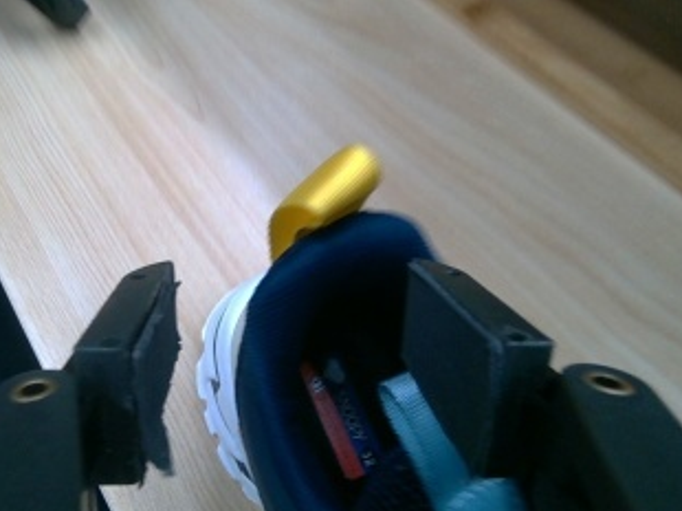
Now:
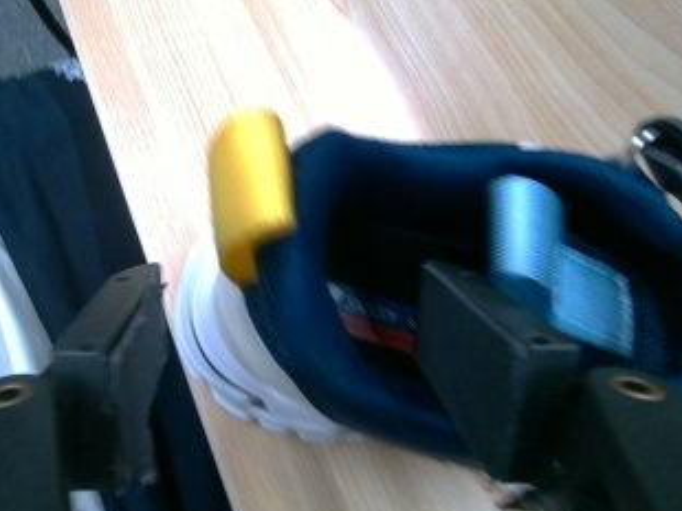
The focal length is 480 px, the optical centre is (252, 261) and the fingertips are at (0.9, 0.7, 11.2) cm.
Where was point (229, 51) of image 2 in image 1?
[104, 165]
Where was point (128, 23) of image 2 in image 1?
[3, 150]
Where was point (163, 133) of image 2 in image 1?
[47, 244]
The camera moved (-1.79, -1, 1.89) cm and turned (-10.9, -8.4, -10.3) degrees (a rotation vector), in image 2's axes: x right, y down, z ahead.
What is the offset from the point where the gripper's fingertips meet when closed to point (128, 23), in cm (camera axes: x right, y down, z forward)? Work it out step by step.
Same point in image 1: (3, 150)
Lens distortion: small, but the point shifts too little to triangulate reliably
Depth by eye ~ 23.2 cm
Right of the camera = (x - centre x) * depth / focal length = (128 - 252) * 23.2 / 480 = -6.0 cm
Down from the camera = (y - centre y) * depth / focal length = (23 - 261) * 23.2 / 480 = -11.5 cm
From the fingertips = (right, down, depth) - fingertips = (-6.0, -11.5, 23.2) - (0.9, 0.7, 11.2) = (-6.9, -12.2, 12.0) cm
If I closed now, would that point be between the fingertips? no
